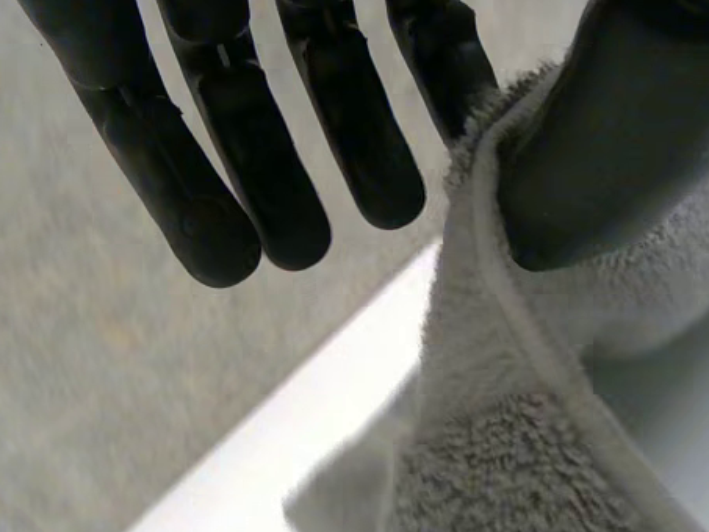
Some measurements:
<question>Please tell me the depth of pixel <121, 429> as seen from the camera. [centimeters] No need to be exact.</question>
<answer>Around 59 centimeters</answer>
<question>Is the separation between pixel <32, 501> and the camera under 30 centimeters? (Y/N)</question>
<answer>N</answer>
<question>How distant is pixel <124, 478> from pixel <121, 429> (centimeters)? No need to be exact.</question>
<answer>Around 5 centimeters</answer>
